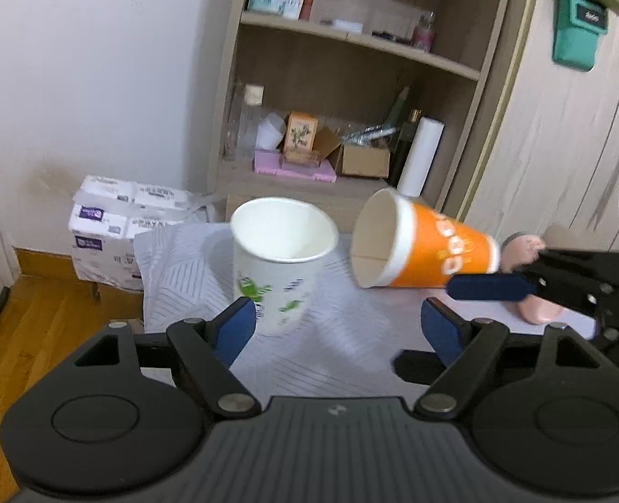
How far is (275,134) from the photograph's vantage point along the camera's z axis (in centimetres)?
74.7

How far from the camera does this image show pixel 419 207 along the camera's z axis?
0.929ft

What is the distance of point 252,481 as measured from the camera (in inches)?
1.70

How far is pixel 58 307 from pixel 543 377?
132.4cm

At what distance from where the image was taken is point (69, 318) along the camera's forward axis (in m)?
0.953

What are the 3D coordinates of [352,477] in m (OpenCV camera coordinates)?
(0.006, 0.035, 0.044)

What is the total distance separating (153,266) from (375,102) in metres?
0.727

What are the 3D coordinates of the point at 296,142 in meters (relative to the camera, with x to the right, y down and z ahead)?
(-0.032, -0.247, 0.755)

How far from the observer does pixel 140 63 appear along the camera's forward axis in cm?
72.6

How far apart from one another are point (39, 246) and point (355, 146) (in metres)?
1.152

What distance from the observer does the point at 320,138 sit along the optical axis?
790 millimetres

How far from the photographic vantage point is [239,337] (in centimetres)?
12.5

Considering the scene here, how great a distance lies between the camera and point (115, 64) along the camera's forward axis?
2.338 feet

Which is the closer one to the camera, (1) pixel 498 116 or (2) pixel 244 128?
(1) pixel 498 116

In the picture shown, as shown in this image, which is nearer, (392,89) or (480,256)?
(480,256)

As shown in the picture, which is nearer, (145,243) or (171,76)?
(145,243)

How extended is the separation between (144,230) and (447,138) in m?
0.679
